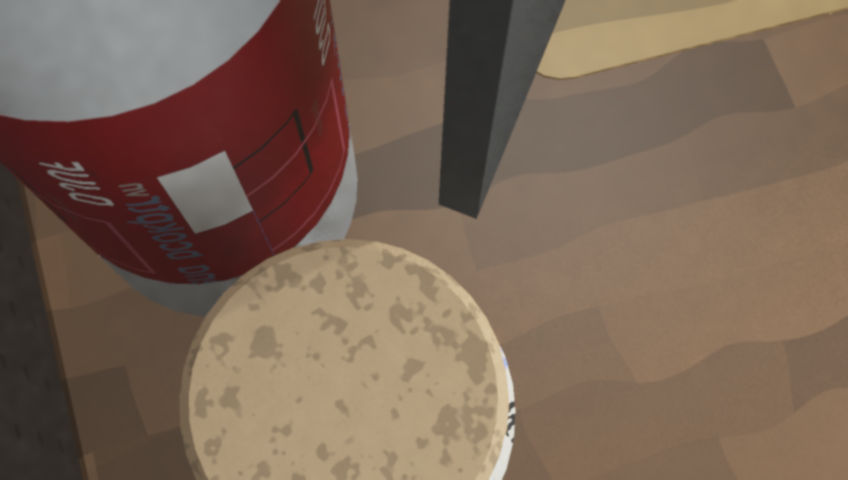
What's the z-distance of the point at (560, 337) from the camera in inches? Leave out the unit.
12.8
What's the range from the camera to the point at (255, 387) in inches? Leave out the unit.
7.9
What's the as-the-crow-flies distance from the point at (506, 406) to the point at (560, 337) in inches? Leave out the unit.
4.9
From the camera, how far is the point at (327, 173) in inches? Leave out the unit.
10.8
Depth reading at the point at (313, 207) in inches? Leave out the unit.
11.0
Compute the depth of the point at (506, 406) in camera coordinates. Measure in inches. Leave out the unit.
7.9
